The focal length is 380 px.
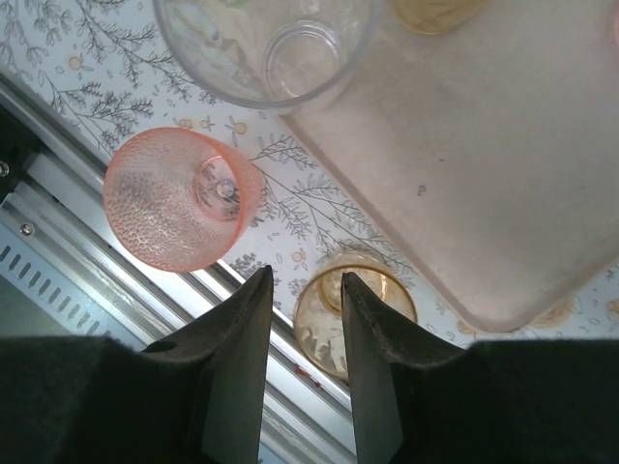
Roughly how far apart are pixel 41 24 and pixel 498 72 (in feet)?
1.098

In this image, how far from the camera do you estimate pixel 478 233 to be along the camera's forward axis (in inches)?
11.03

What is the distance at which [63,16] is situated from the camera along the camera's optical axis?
0.280m

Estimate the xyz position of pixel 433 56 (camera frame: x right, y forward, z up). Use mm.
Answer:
(84, 259, 119)

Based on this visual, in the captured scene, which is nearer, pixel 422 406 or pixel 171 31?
pixel 422 406

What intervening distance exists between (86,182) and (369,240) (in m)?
0.231

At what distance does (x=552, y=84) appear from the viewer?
0.256m

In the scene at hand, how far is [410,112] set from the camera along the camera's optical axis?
0.879ft

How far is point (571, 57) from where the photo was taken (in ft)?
0.826

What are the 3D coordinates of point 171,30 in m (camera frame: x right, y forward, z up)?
(-0.052, 0.140, 0.074)

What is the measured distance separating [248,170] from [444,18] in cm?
16.6

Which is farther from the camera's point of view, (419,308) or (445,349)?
(419,308)

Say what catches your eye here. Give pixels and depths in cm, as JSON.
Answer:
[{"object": "rail", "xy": [88, 262], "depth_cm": 31.6}, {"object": "tray", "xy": [484, 174], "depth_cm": 27.2}]

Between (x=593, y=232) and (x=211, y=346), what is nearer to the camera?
(x=211, y=346)

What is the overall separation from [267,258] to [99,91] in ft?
0.597

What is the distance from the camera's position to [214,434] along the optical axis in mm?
67

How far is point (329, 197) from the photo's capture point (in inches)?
11.35

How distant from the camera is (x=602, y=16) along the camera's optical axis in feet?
0.805
